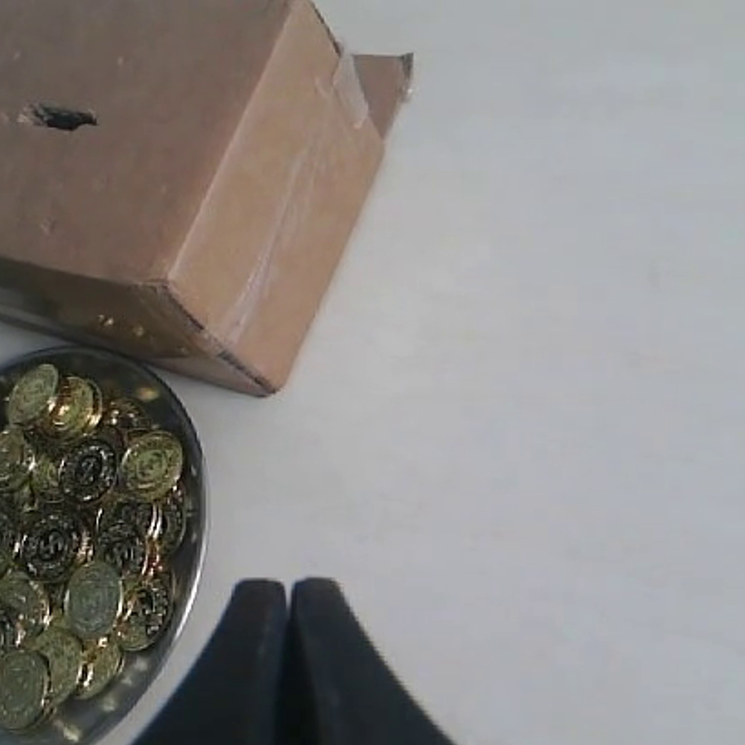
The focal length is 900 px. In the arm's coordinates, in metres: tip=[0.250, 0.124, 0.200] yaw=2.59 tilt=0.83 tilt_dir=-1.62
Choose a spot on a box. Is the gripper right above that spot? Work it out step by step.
Box: at (137, 175)
Going straight down, the gripper lands at: (577, 694)
Offset right in the image ≈ -0.131 m
Offset up in the image ≈ 0.190 m
Image right, in the arm's axes = (cos(yaw), sin(yaw)) = (cos(2.59), sin(2.59)) = (-0.852, 0.524)
Image up, in the arm's axes = (-sin(yaw), cos(yaw)) = (-0.524, -0.852)
Move = offset right × image right + offset up × image up = -0.131 × (-0.852, 0.524) + 0.190 × (-0.524, -0.852) = (0.012, -0.231) m
New position = tip + move = (0.250, 0.124) + (0.012, -0.231) = (0.262, -0.107) m
Length of the move = √(0.012² + (-0.231)²) = 0.231 m
Lined up (within 0.02 m)? 0.231 ≥ 0.02, so no
